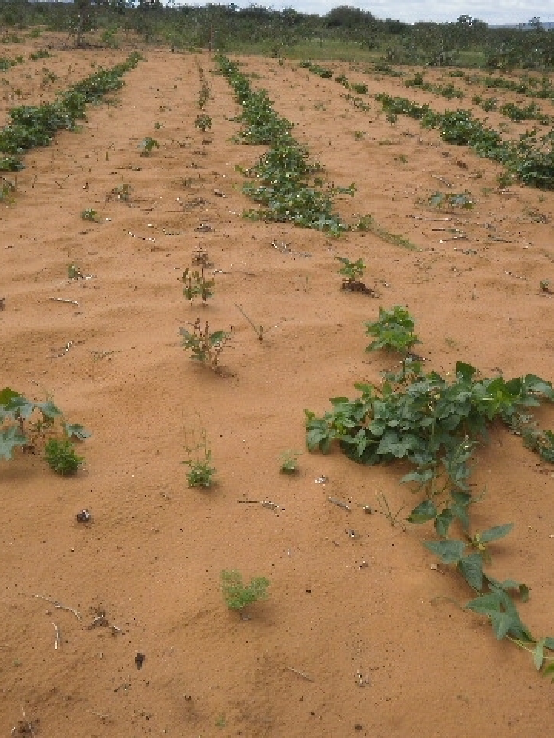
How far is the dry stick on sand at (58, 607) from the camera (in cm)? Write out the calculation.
Edges: (34, 594), (82, 619)
Real span ≈ 18.4 cm
Span in the image = √((82 - 34)² + (619 - 594)²) = 54 px
Focal length ≈ 620 px
Distance = focal length · real span / span in the image = 620 · 18.4 / 54 = 211.3 cm
